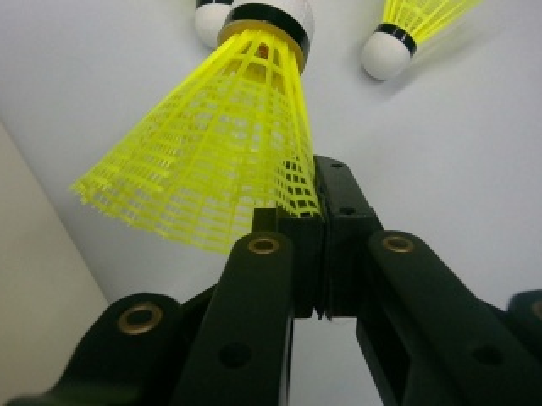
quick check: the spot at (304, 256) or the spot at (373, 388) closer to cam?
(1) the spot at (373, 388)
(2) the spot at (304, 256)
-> 2
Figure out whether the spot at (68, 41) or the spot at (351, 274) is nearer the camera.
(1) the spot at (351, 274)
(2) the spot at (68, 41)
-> 1
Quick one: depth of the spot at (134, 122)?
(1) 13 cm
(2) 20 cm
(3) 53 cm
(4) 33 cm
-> 2
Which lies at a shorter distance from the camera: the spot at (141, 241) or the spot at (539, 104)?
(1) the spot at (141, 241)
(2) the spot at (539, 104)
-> 1
